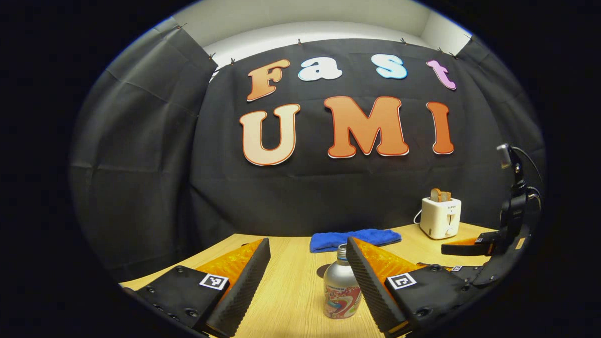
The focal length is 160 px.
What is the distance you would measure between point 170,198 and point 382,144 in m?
1.12

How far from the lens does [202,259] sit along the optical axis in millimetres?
442

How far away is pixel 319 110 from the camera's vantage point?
2.422ft

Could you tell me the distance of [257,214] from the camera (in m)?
0.77

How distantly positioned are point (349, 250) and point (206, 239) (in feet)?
3.31

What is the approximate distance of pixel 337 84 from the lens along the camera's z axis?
73.6 centimetres

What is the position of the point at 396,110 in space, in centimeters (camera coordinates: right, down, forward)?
(48.6, -34.5, 65.8)

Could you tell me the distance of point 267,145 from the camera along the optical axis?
0.78 metres

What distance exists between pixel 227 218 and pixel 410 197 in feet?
3.19

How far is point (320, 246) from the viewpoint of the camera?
605 millimetres

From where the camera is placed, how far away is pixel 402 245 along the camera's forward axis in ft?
1.66

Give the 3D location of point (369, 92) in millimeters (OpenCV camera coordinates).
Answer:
(354, -456, 692)

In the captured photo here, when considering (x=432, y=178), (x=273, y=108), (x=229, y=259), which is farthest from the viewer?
(x=273, y=108)

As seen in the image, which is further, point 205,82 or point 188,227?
point 205,82

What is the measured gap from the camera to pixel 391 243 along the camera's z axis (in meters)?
0.54

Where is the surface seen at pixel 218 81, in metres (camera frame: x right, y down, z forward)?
(-0.637, -0.774, 0.950)

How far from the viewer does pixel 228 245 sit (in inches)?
24.28

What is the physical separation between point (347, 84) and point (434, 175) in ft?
2.29

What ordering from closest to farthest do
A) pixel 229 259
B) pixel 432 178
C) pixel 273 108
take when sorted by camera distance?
pixel 229 259
pixel 432 178
pixel 273 108

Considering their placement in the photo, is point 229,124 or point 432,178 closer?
point 432,178

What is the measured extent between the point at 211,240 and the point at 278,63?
1378 mm

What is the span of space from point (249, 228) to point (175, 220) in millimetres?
434

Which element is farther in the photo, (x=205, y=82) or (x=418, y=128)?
(x=205, y=82)
